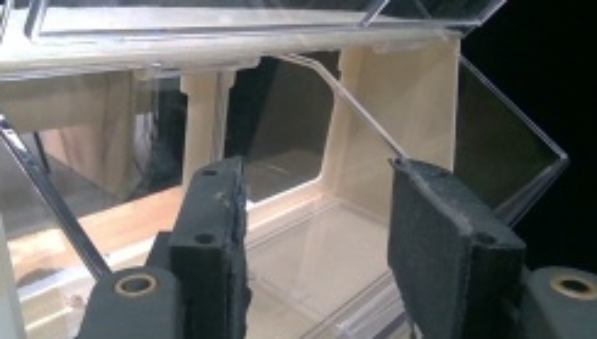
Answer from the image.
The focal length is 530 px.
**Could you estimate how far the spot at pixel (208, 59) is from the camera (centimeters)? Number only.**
15.4

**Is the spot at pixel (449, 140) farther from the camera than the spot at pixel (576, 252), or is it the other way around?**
spot at pixel (576, 252)

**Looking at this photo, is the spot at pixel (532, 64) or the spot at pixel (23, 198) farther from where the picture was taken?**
spot at pixel (532, 64)

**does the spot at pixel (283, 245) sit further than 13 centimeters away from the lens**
yes

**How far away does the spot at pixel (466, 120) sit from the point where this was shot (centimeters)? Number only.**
31.0

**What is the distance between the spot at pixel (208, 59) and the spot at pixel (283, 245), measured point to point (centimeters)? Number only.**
17.4

